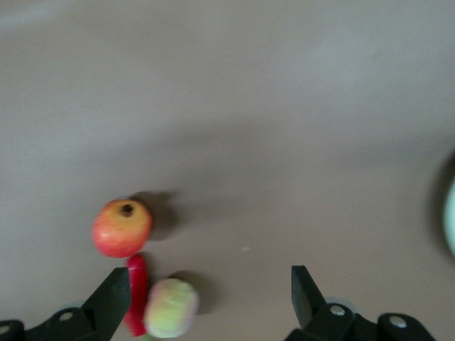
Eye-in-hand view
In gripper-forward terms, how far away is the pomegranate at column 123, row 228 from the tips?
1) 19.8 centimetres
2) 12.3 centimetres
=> 1)
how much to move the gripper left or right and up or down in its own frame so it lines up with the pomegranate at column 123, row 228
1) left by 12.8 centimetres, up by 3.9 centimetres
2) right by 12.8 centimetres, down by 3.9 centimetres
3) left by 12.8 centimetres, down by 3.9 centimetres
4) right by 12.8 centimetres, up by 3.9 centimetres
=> 3)
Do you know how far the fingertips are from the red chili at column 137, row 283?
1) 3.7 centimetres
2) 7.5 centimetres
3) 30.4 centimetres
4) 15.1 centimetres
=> 3)
